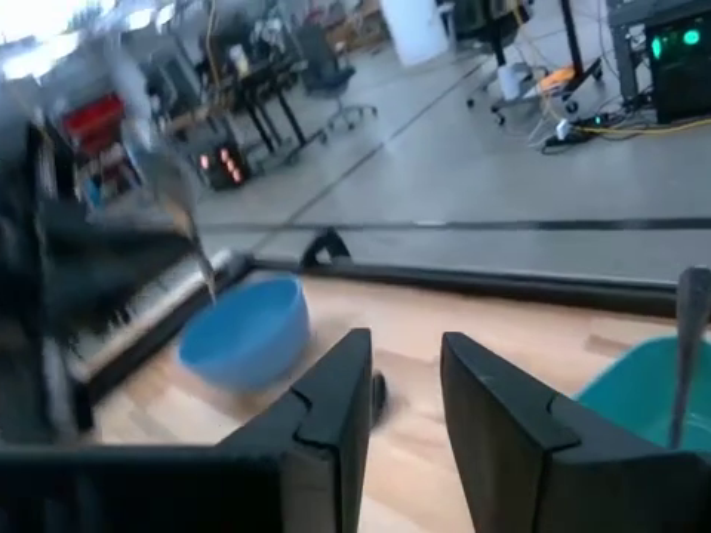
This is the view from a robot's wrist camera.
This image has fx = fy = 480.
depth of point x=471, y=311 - 19 inches
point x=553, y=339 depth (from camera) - 16 inches
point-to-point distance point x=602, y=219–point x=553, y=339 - 73 inches
